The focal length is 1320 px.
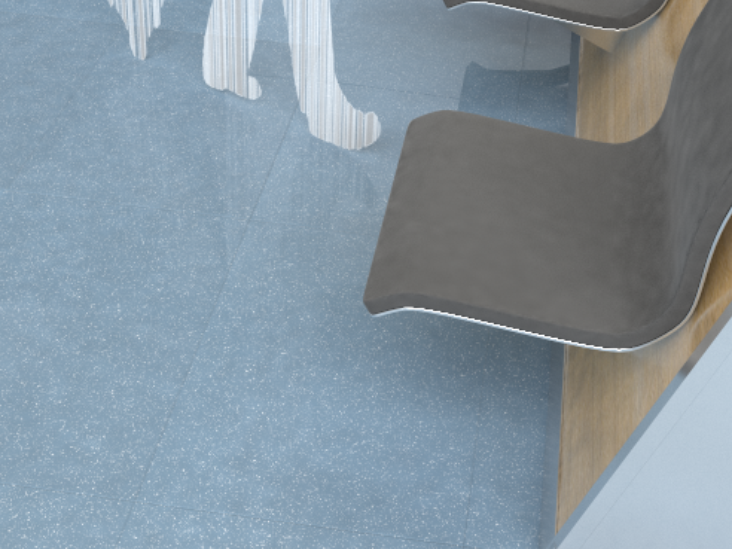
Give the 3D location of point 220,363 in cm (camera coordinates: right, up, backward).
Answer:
(-24, -15, -227)

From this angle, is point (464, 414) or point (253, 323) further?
point (253, 323)

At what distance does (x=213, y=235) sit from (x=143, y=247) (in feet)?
0.44

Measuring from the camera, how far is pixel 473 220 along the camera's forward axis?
1918 millimetres

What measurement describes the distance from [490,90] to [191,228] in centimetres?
85

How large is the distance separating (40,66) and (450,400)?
1404 mm

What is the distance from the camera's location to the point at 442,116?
84.3 inches

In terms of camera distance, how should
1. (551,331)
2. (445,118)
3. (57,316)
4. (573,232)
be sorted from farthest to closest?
(57,316) → (445,118) → (573,232) → (551,331)

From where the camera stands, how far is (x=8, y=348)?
2.28 m

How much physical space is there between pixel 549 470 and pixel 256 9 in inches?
48.5

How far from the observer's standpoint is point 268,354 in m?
2.29

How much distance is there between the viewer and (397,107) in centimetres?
296

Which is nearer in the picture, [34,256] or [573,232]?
[573,232]

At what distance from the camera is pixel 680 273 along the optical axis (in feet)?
5.57

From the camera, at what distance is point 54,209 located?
103 inches

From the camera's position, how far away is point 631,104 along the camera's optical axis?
2.46 metres

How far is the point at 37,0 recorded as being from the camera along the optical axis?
331cm

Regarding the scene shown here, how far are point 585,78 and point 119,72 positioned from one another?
1.07 metres

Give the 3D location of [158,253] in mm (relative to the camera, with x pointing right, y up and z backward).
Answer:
(-388, 41, -2503)

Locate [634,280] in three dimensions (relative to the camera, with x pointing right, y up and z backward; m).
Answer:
(0.38, -0.01, -1.84)

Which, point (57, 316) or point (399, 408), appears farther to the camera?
point (57, 316)

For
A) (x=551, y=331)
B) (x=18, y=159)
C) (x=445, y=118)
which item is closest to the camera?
(x=551, y=331)

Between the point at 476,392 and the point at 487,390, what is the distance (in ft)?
0.06
